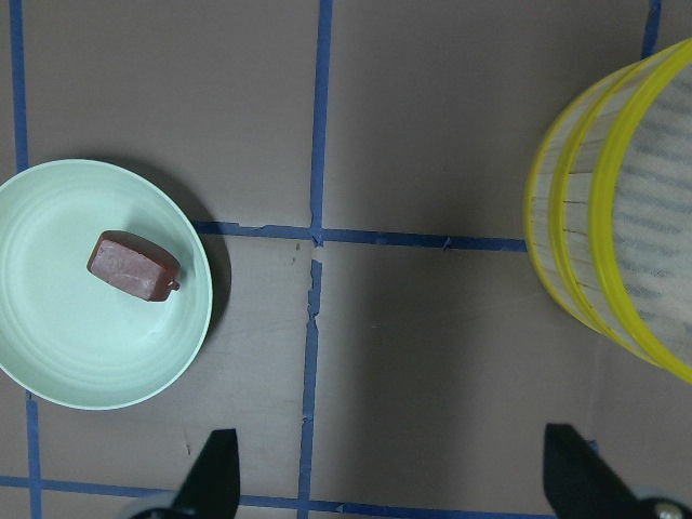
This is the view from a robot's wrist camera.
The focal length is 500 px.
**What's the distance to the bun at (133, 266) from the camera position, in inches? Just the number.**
14.6

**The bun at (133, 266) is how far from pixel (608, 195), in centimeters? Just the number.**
32.0

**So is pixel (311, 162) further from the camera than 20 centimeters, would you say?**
yes

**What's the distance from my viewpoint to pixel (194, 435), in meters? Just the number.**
0.438

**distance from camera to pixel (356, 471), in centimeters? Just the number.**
43.8

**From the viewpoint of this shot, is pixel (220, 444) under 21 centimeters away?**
yes

